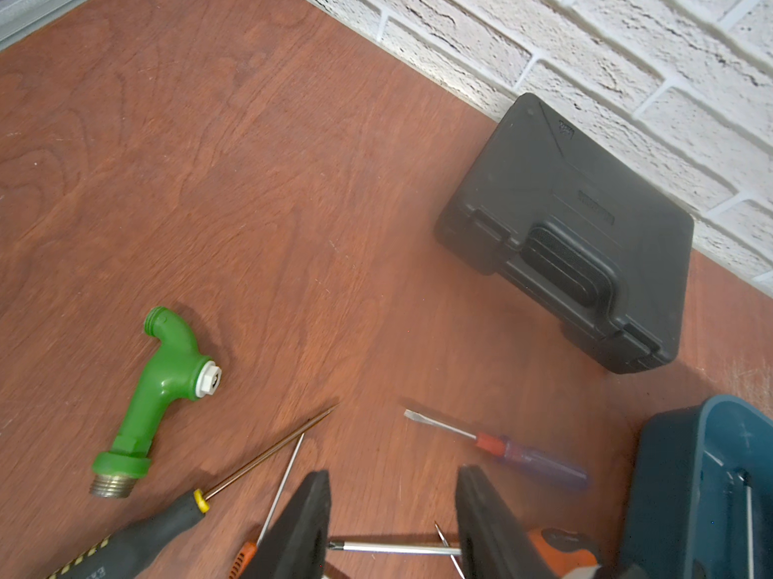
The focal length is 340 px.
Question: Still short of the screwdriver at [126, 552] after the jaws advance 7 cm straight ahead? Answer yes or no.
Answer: No.

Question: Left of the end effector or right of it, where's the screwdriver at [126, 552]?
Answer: Left.

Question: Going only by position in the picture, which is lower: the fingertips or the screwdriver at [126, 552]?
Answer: The screwdriver at [126, 552].

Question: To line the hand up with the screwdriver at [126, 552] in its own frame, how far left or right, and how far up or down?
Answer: Left 14.4 cm, down 11.0 cm.

